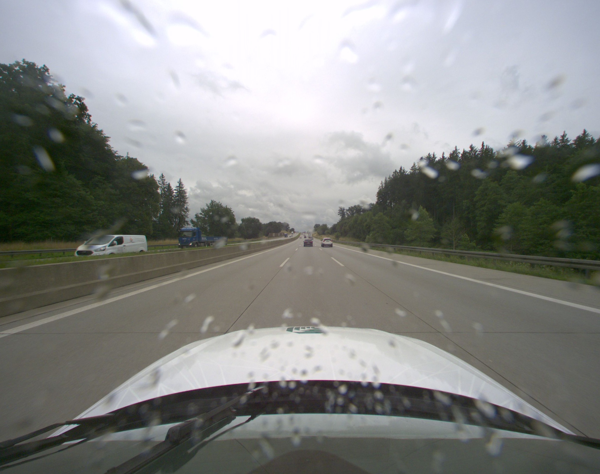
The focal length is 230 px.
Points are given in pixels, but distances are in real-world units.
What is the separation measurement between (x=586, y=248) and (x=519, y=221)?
11.0 metres

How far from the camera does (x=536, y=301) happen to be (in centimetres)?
550

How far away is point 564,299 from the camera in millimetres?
5570

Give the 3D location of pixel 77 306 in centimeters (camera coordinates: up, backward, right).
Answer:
(-161, -552, -517)

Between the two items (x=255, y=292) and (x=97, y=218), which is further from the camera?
(x=97, y=218)

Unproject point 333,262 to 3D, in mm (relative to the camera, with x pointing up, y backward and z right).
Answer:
(-1609, -14674, 2079)

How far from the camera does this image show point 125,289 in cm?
744

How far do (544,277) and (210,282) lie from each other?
12167 millimetres

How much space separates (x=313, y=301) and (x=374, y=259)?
11.7 m

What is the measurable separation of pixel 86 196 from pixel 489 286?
5267 cm

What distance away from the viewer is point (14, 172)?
36703 millimetres

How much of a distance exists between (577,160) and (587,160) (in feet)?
4.86

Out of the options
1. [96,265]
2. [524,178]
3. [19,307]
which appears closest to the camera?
[19,307]

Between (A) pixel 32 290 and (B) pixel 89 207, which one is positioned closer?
(A) pixel 32 290

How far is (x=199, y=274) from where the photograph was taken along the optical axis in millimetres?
10263

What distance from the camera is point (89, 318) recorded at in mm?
4687

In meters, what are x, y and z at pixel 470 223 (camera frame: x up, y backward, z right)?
(3.66, -66.53, 48.75)

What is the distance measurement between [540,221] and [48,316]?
1936 inches

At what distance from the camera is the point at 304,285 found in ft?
25.3

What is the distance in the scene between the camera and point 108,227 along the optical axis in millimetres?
42292

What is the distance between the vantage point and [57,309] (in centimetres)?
527

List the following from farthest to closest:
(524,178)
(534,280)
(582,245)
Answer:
(524,178)
(582,245)
(534,280)

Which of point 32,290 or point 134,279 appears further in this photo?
point 134,279
